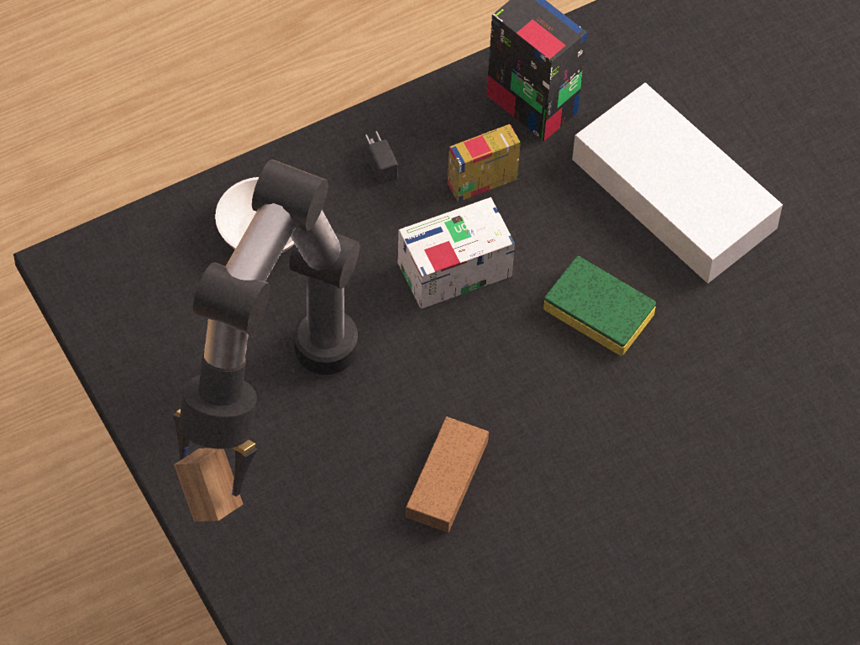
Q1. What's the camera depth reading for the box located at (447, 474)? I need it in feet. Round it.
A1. 10

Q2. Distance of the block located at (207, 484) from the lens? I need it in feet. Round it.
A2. 10

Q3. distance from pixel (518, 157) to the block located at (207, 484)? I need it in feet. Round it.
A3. 2

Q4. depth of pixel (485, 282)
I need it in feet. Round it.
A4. 11

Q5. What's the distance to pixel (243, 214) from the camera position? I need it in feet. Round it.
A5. 11

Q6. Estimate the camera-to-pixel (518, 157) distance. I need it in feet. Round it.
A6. 11

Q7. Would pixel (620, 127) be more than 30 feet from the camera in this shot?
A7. no

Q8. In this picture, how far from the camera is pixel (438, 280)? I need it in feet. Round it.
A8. 11

